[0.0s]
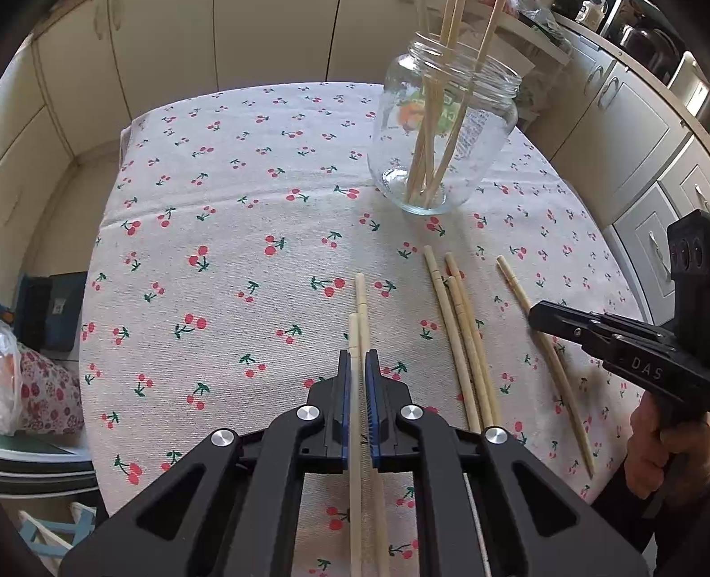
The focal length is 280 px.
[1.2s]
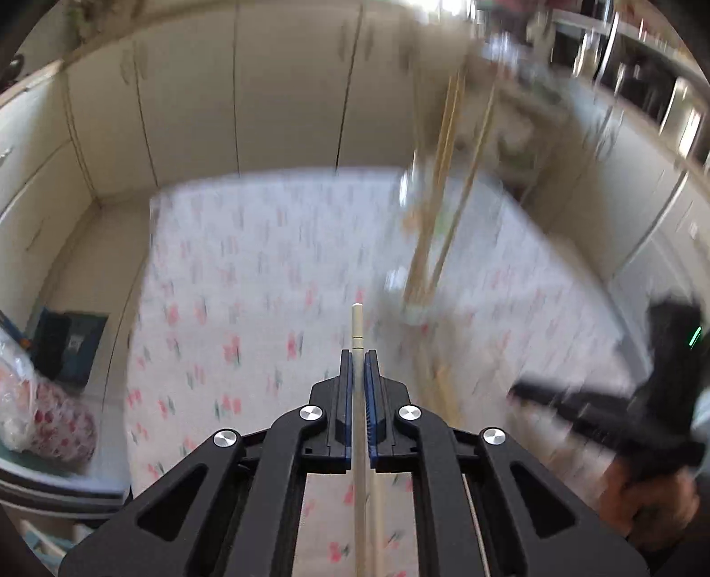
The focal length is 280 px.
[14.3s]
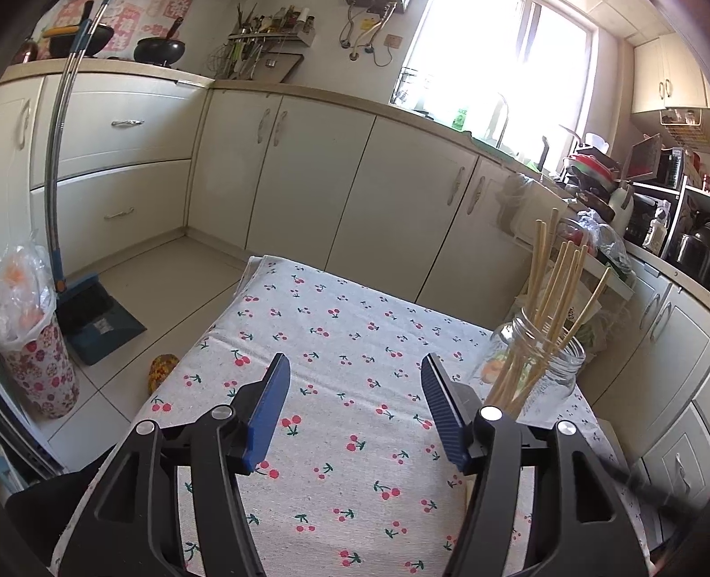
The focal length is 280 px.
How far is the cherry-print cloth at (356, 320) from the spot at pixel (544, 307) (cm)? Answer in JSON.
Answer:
{"estimate_cm": 19.7}
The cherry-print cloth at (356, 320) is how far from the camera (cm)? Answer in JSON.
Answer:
{"estimate_cm": 31.0}
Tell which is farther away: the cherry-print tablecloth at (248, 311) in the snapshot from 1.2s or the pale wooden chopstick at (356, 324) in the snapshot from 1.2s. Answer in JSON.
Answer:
{"estimate": "cherry-print tablecloth"}
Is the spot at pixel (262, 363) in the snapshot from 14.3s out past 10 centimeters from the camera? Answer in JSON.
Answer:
{"estimate": true}
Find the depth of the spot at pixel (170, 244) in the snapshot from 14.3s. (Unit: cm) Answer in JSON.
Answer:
{"estimate_cm": 108.0}
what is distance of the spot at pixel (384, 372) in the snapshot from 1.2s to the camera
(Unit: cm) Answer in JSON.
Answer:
{"estimate_cm": 20.3}
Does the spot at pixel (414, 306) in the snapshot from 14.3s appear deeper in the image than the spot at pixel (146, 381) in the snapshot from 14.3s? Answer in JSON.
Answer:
{"estimate": false}
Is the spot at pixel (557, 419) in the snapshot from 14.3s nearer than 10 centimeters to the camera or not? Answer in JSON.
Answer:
{"estimate": false}
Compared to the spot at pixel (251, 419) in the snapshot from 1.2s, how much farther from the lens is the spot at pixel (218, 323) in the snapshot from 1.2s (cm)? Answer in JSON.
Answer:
{"estimate_cm": 4.0}
